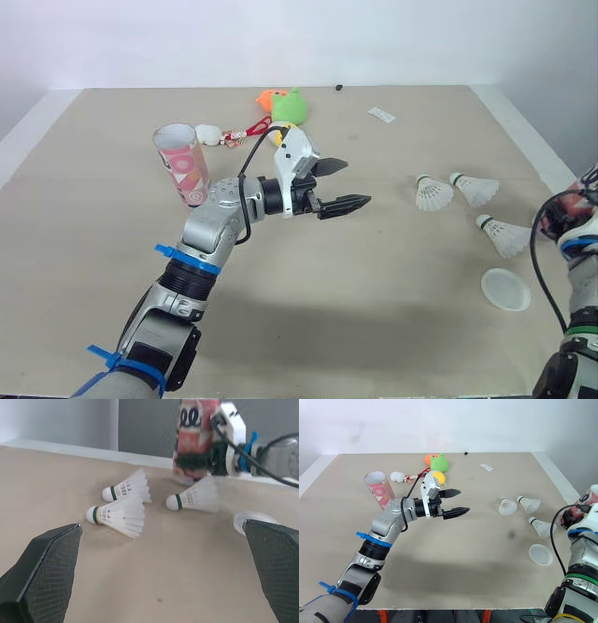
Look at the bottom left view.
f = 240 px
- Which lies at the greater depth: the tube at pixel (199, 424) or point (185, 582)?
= tube at pixel (199, 424)
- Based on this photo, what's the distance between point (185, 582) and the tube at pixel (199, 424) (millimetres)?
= 292
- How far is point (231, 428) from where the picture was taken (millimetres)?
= 383
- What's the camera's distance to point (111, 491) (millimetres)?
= 385
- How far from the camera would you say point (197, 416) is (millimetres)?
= 420
